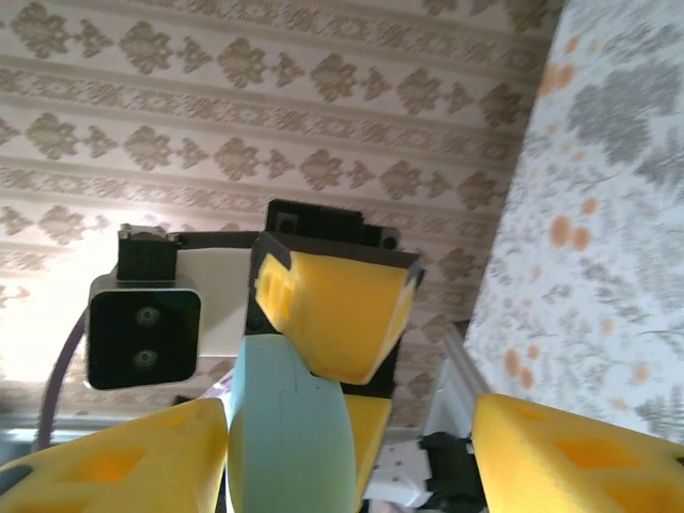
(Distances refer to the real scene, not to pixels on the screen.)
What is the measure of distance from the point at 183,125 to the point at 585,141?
55.6 cm

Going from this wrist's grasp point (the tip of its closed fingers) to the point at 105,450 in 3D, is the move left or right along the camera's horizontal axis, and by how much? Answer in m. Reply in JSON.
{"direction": "left", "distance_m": 0.042}

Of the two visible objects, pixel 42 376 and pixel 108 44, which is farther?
pixel 42 376

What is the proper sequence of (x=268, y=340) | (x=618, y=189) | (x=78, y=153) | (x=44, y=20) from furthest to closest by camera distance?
(x=78, y=153), (x=44, y=20), (x=618, y=189), (x=268, y=340)

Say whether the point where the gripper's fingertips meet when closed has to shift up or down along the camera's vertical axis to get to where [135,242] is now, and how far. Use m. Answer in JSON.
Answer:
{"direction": "up", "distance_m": 0.041}

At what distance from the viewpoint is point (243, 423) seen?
0.282ft

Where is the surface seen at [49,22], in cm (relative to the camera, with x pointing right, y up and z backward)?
(-40.5, 31.9, -56.6)

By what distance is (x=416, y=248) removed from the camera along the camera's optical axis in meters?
0.757

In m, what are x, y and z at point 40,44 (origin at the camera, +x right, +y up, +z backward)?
(-0.425, 0.295, -0.575)

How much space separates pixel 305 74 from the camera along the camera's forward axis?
62.5cm

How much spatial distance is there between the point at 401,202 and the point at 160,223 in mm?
406

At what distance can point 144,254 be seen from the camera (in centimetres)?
16.7

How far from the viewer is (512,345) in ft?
1.982

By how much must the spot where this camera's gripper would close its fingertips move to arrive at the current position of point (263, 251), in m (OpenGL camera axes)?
(-0.030, 0.037, -0.055)

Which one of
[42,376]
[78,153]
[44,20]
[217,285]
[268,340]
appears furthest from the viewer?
[42,376]

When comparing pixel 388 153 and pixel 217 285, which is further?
pixel 388 153

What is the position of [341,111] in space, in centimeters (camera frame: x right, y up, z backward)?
(-0.6, 22.6, -65.2)

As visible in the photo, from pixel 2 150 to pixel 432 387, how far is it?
866 millimetres

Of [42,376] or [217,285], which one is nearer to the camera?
[217,285]

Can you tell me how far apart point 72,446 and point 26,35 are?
71.9cm

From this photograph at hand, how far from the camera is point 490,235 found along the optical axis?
76.0cm

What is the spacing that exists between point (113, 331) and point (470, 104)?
2.119 feet

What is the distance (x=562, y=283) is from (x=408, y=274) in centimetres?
45.6

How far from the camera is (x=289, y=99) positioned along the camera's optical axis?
63.8cm

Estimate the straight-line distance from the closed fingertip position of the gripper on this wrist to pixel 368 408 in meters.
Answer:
0.073

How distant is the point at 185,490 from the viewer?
7.2 centimetres

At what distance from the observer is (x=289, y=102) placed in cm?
63.9
